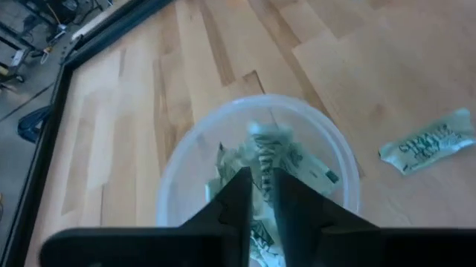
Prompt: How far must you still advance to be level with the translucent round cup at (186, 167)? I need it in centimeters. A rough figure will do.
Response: 4 centimeters.

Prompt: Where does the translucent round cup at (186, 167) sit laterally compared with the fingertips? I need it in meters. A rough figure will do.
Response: Left: 0.04 meters.

